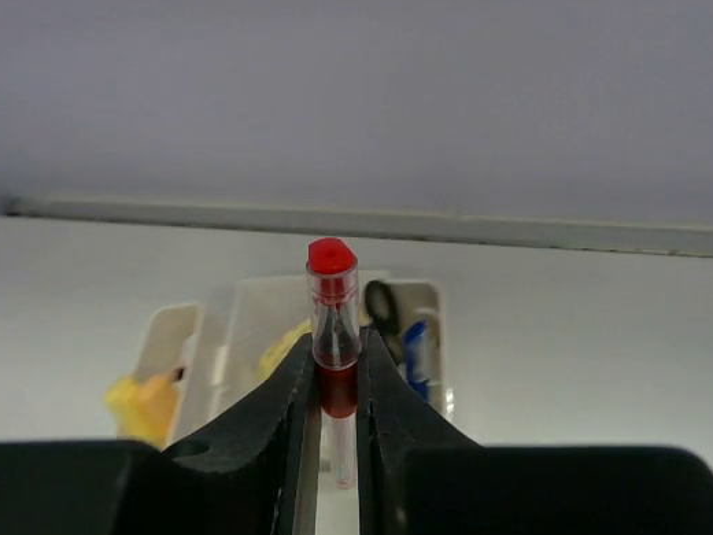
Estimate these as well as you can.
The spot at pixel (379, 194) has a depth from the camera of 0.537 m.
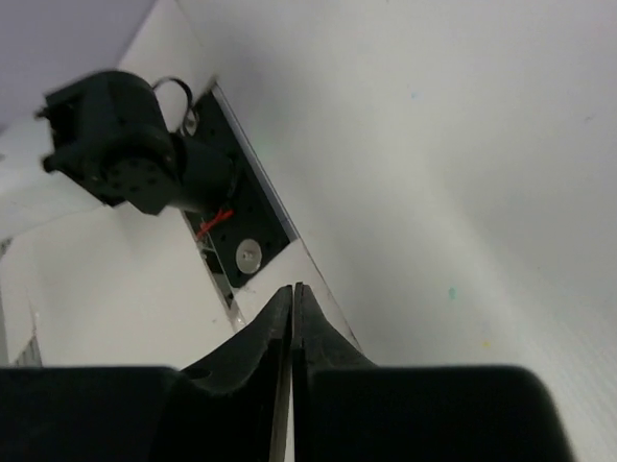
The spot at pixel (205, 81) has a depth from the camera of 0.433 m.
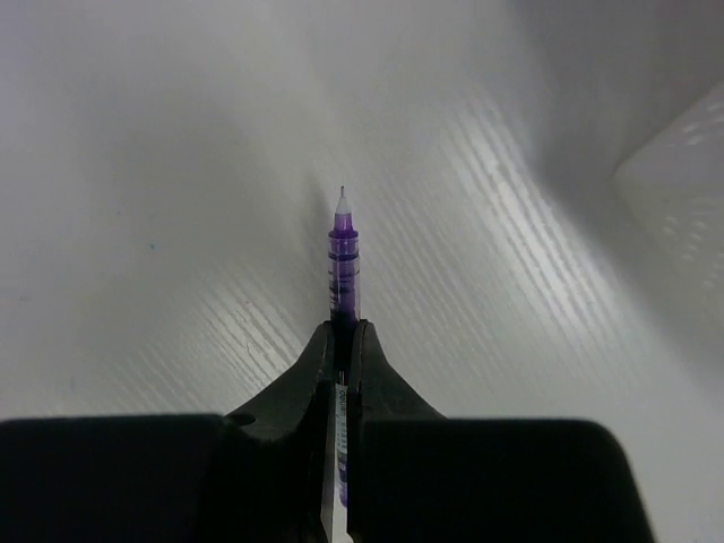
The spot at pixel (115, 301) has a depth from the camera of 0.163 m.
